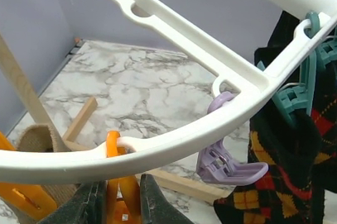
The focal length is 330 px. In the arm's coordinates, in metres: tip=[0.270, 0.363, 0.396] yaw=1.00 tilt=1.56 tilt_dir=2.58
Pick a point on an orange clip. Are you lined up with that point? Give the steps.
Orange clip: at (123, 216)
Going straight down, the gripper lands at: (123, 182)
Gap right in the image: about -0.003 m
Gap up in the image: about -0.012 m
Image right, in the arm's axes = (cos(yaw), sin(yaw)) = (cos(1.00), sin(1.00)) = (0.540, 0.841)
Image up, in the arm's axes = (-sin(yaw), cos(yaw)) = (-0.841, 0.540)
Move = gap right * image right + gap up * image up = -0.003 * (0.540, 0.841) + (-0.012) * (-0.841, 0.540) = (0.008, -0.009) m
Target = tip + move = (0.270, 0.363) + (0.008, -0.009) = (0.278, 0.354) m
Distance to move = sqrt(0.008^2 + (-0.009)^2) = 0.012 m
Lined up (within 0.02 m)? 0.012 < 0.02, so yes
